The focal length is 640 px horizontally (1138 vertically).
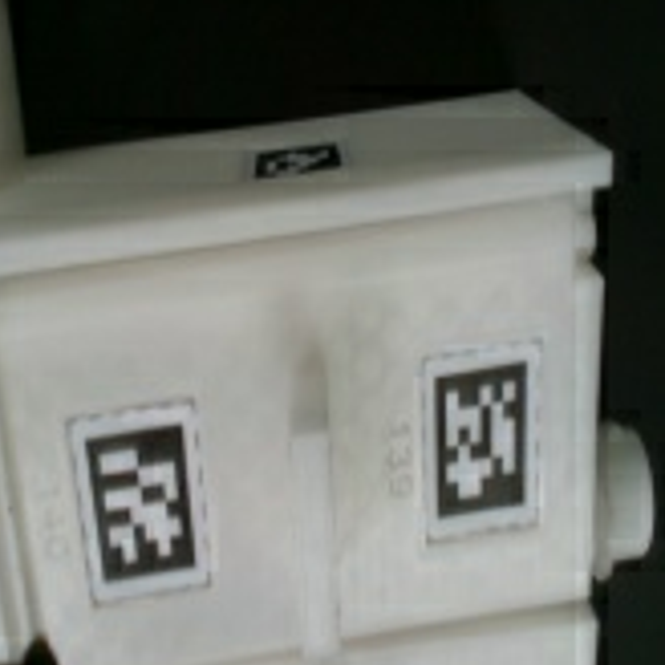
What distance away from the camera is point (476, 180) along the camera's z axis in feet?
0.422

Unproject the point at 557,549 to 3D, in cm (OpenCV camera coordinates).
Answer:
(5.2, 2.8, 14.5)

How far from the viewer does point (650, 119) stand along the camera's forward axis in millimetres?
188

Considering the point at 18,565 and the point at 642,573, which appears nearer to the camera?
the point at 18,565

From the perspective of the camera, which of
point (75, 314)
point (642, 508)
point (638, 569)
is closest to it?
point (75, 314)

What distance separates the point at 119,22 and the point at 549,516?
130mm

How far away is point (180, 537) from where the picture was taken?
0.462 feet

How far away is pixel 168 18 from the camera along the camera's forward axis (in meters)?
0.175

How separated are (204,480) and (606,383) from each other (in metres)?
0.131

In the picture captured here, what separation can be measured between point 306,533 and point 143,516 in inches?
1.58

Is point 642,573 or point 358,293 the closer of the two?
point 358,293

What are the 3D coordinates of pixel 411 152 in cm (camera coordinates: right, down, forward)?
(1.8, -2.3, 14.7)

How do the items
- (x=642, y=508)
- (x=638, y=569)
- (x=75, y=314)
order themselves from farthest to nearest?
(x=638, y=569) > (x=642, y=508) > (x=75, y=314)

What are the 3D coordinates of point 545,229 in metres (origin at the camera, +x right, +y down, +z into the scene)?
(0.044, -0.012, 0.131)

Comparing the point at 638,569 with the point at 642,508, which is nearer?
the point at 642,508

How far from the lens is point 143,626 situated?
5.70 inches

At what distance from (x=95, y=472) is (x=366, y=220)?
6.5cm

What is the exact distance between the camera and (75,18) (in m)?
0.174

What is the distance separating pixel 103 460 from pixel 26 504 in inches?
0.68

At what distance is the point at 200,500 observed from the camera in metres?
0.139

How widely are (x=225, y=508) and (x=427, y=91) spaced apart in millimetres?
89

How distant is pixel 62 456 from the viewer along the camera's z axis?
0.136m

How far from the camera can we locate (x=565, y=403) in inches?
5.45
